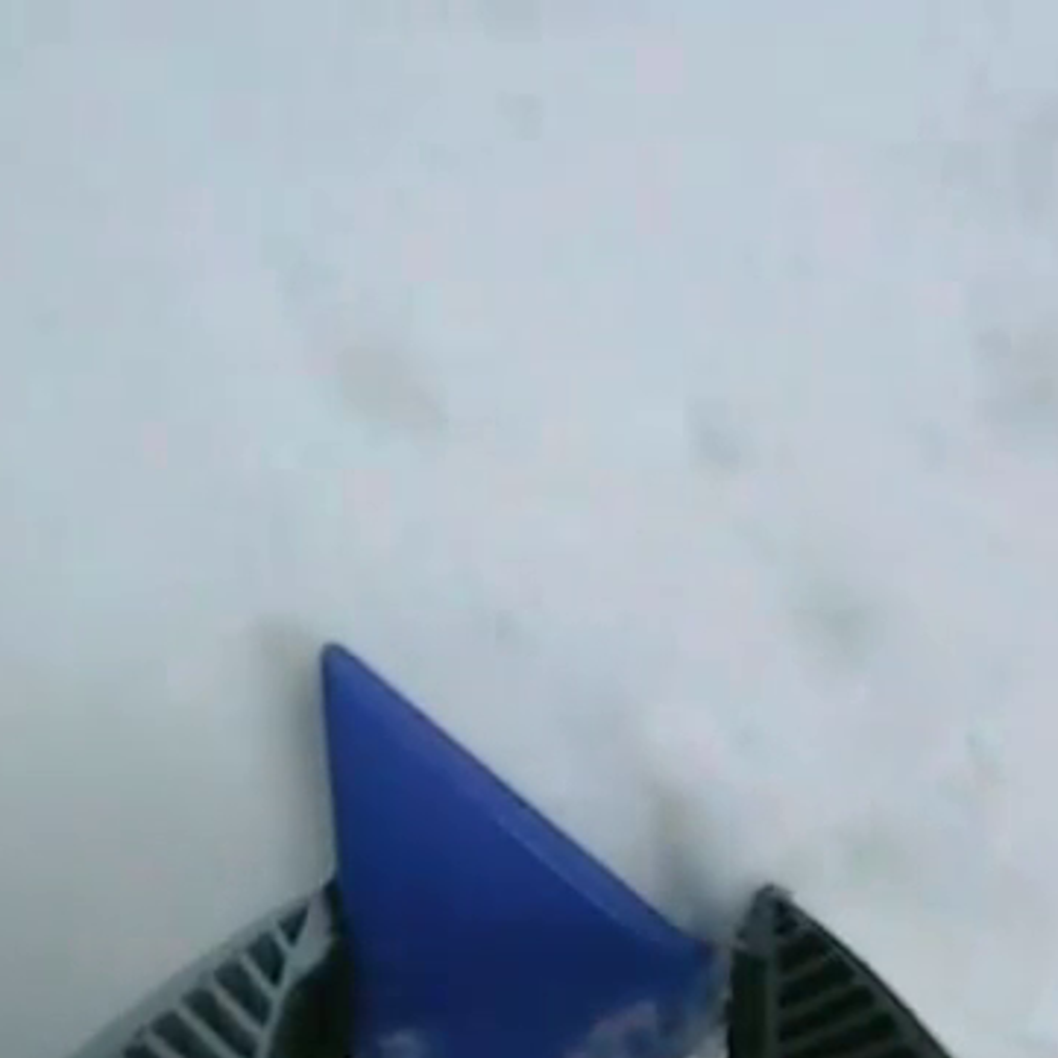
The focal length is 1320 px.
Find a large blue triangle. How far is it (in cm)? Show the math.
Pixel: (529, 994)
Endpoints: (356, 985), (712, 953)
Span in pixels = √((712 − 356)² + (985 − 953)²) = 357 px
Physical span ≈ 3.2 cm
Depth = focal length × physical span / span in pixels = 1320 × 3.2 / 357 = 11.8 cm
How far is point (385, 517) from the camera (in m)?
0.112
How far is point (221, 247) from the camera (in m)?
0.106
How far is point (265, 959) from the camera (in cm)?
11.3
